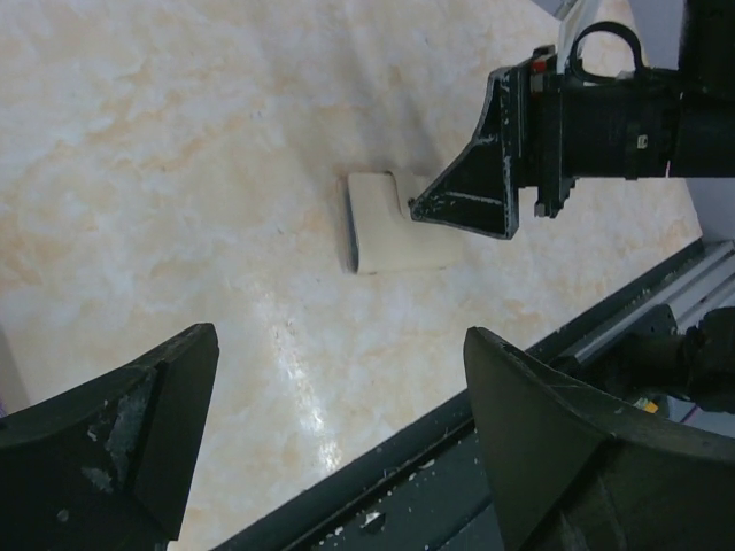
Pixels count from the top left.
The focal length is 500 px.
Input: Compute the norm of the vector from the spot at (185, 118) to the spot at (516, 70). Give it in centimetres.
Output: About 21 centimetres
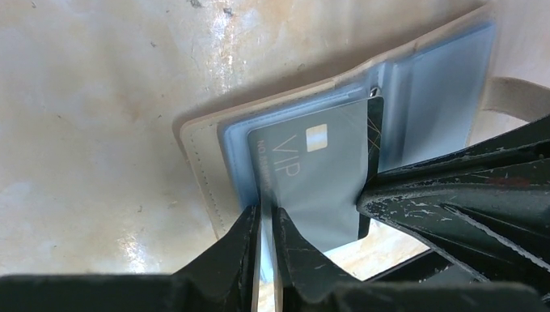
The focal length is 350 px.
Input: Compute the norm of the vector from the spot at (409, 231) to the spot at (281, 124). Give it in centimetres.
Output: About 8 centimetres
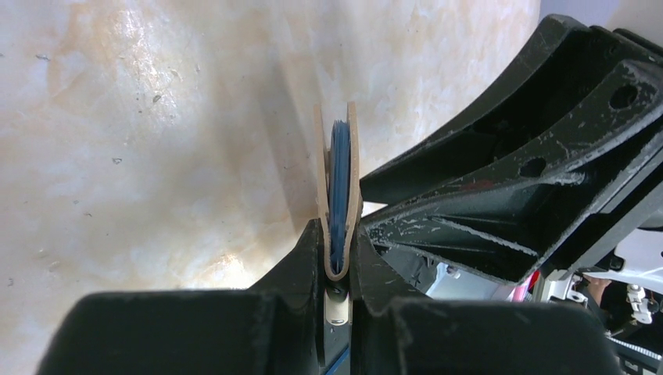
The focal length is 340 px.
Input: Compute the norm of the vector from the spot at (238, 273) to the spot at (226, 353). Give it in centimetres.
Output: About 16 centimetres
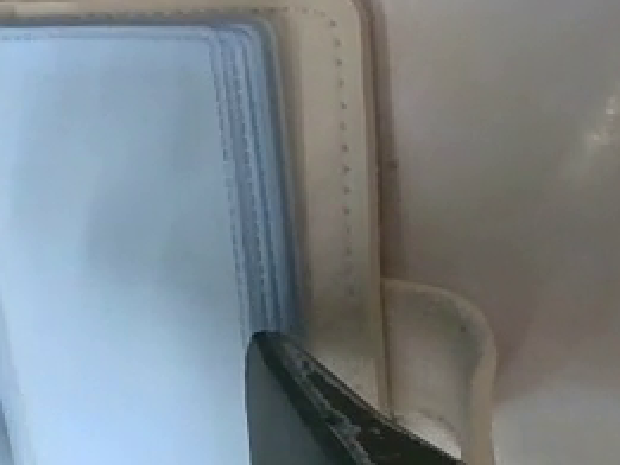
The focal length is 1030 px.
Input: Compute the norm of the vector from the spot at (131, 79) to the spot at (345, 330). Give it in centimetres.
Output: About 5 centimetres
